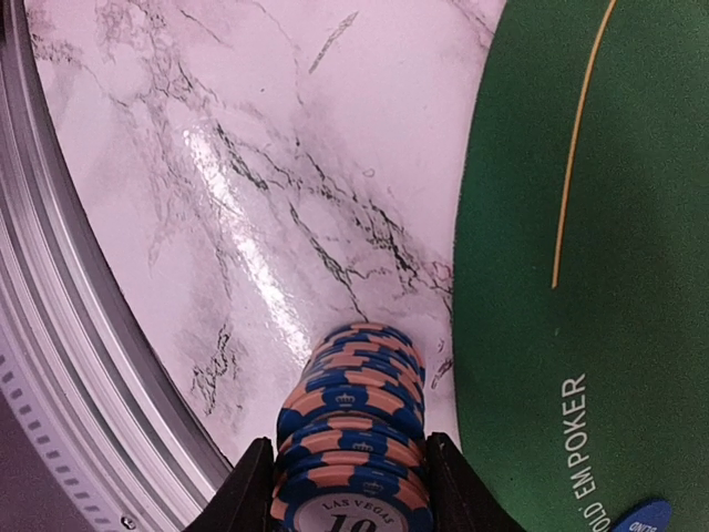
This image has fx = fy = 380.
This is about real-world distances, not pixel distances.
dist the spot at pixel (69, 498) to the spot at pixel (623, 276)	32 cm.
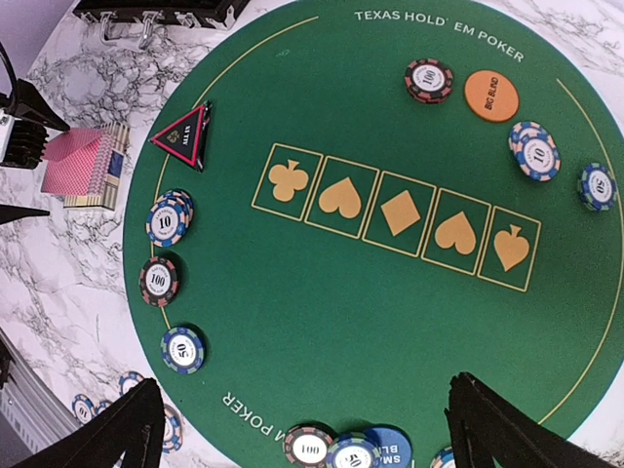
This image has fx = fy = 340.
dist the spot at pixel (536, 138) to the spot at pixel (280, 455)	33 cm.
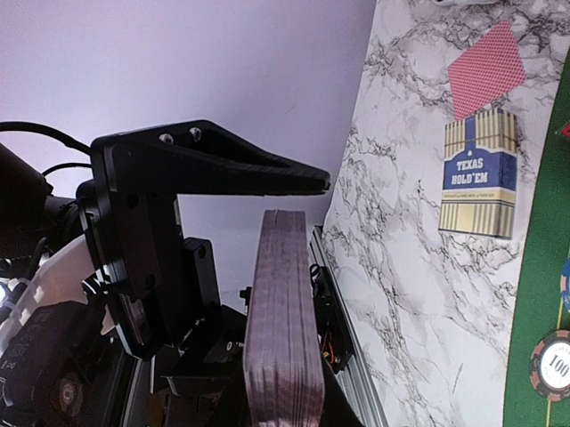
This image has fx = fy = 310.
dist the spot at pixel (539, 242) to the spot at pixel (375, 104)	32 cm.
